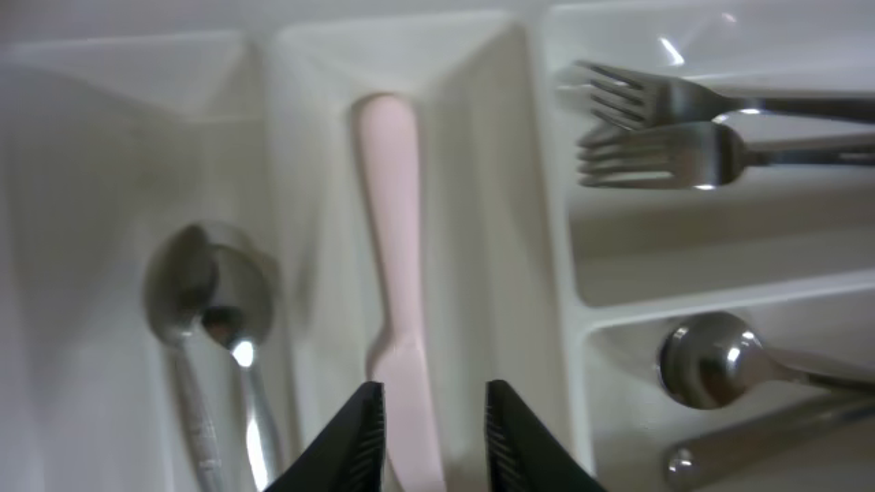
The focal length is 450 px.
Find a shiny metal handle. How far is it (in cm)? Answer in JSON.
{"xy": [708, 457], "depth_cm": 18.7}
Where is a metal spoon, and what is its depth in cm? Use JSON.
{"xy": [181, 278], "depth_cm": 17.1}
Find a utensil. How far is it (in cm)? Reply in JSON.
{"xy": [685, 156], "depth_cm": 17.6}
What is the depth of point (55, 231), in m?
0.140
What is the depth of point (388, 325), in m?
0.181
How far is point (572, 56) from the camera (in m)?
0.169
